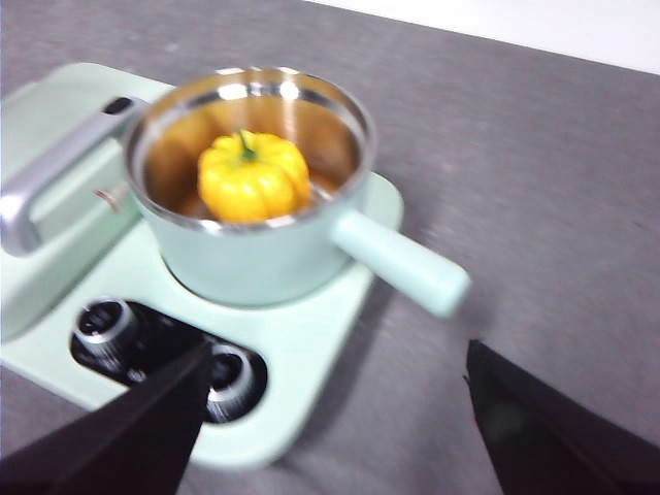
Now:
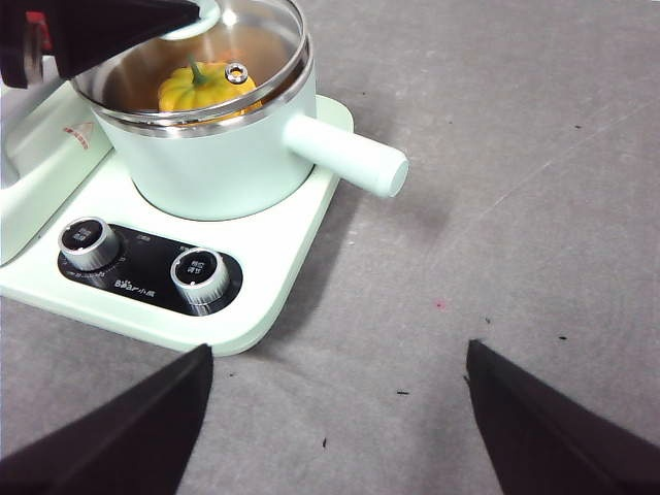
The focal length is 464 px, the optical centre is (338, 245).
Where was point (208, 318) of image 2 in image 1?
[227, 429]
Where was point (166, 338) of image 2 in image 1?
hidden
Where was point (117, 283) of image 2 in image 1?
[130, 373]
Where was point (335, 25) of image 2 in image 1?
[384, 84]
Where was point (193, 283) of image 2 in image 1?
[213, 387]
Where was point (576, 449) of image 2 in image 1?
on the gripper
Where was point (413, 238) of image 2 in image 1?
[453, 338]
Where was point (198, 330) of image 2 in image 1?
[215, 443]
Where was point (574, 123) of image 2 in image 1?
[634, 219]
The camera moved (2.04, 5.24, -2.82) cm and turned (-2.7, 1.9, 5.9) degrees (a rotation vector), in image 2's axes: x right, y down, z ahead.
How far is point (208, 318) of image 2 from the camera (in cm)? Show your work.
In image 1: (227, 429)
Lens distortion: small
With the camera's turn undone = (227, 429) rotated by (2.7, -1.9, -5.9) degrees = (231, 417)
Shift in y = 417 - 318 = 99 px
Pixels from centre = 417 - 245 = 172 px
Depth = (focal length * move down - pixels from centre * move ahead) / shift = (464 * 5.24 - 172 * (-2.82)) / 99 = (2431.36 - (-485.04)) / 99 = 2916.4 / 99 = 29.5 cm
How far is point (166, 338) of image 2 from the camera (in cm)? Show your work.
In image 1: hidden, so can't triangulate
Depth by eye ≈ 29.3 cm
